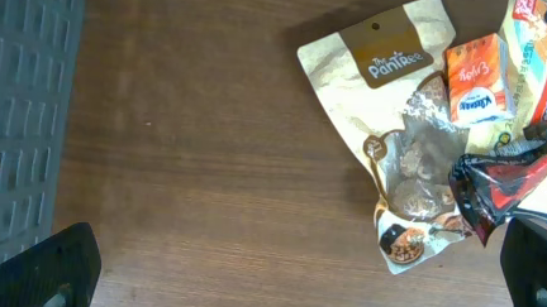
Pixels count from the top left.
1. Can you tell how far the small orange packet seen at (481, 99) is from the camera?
13.8 inches
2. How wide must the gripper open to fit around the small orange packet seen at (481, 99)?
1.8 inches
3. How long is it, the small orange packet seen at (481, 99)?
2.9 inches
